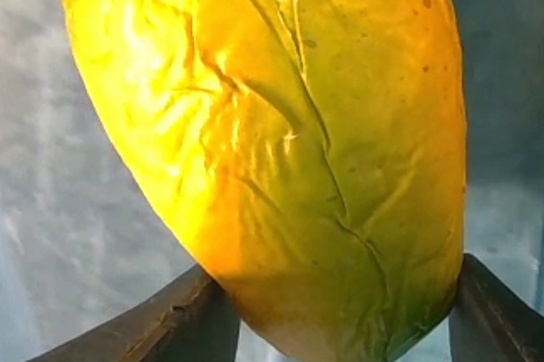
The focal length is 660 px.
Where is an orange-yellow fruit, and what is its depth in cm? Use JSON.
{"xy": [261, 29], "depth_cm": 9.2}
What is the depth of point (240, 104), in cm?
9.6
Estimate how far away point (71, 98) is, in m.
0.22
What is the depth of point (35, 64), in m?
0.22
